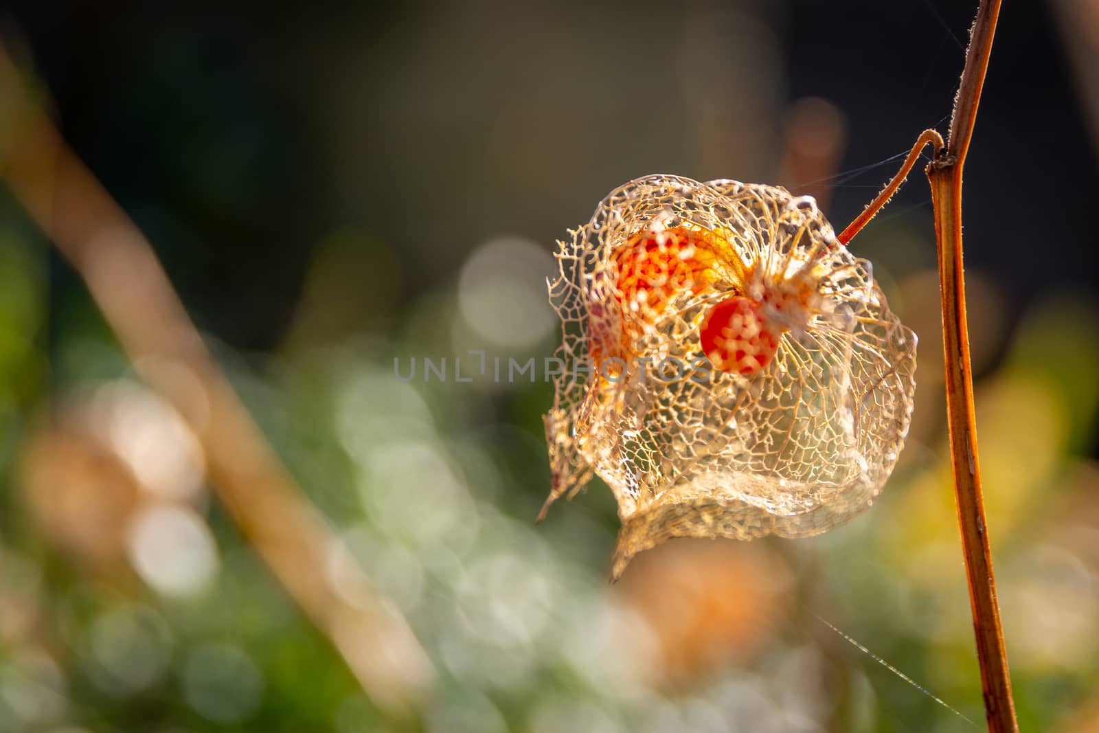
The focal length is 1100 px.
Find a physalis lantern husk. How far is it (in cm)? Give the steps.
Position in the image: (721, 366)
Opposite edges: (599, 205), (843, 521)
Apparent size = sqrt((843 - 599)^2 + (521 - 205)^2) = 399 px
Real size ≈ 5.4 cm
Depth = focal length * real size / apparent size = 1100 * 5.4 / 399 = 14.9 cm
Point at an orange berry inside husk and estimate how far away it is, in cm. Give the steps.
Position in the image: (738, 336)
Opposite edges: (716, 304), (760, 369)
Apparent size = sqrt((760 - 716)^2 + (369 - 304)^2) = 78 px
Real size ≈ 1.0 cm
Depth = focal length * real size / apparent size = 1100 * 1.0 / 78 = 14.1 cm
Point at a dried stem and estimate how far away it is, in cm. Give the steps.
Position in the image: (891, 185)
Opposite edges: (841, 243), (937, 132)
Apparent size = sqrt((937 - 841)^2 + (243 - 132)^2) = 147 px
Real size ≈ 1.6 cm
Depth = focal length * real size / apparent size = 1100 * 1.6 / 147 = 12.0 cm
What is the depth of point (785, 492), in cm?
14.5
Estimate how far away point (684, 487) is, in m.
0.149
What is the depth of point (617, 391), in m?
0.148
